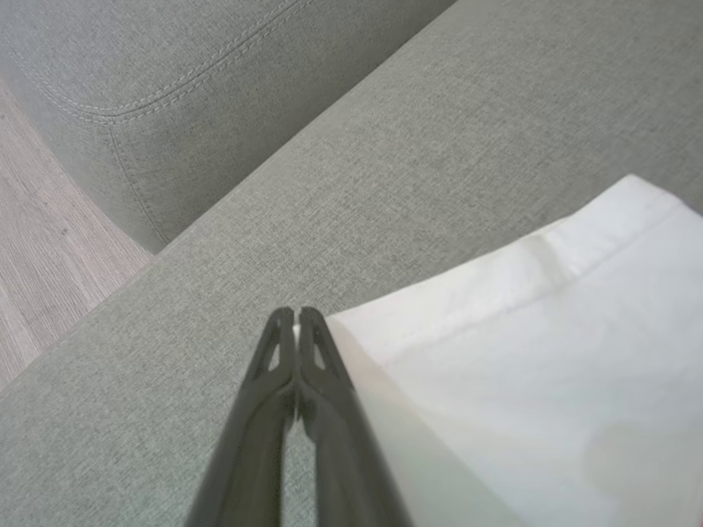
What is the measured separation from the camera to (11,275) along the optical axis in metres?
0.572

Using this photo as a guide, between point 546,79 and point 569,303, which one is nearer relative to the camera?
point 569,303

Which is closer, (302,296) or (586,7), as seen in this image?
(302,296)

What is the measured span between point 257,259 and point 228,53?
0.174 metres

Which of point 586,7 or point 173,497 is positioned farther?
point 586,7

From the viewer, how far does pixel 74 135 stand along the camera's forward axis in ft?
0.848

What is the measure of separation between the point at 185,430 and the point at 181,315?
0.051m

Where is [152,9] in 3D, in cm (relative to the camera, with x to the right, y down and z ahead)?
(-13.6, -17.6, 25.7)

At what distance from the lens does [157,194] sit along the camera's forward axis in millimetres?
285

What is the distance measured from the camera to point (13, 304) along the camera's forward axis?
556 mm

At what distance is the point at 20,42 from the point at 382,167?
11.96 inches

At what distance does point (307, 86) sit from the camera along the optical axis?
12.06 inches

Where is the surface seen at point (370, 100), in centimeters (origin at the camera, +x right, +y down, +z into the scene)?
(0.9, -8.4, 20.9)

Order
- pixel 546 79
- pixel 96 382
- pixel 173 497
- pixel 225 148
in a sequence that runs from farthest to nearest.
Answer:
pixel 225 148 > pixel 546 79 > pixel 96 382 > pixel 173 497

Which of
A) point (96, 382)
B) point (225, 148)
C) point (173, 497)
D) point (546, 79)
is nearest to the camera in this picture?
point (173, 497)

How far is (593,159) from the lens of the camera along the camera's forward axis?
6.86 inches

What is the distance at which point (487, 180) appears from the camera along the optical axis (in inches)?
6.91

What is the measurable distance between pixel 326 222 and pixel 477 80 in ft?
0.336

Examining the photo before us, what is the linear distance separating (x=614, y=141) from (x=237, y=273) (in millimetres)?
169

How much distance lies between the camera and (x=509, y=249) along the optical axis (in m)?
0.162

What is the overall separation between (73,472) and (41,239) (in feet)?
2.057

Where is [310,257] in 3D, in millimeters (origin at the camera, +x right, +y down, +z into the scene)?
(-18, -3, 170)

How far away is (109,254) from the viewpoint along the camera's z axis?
58.4cm
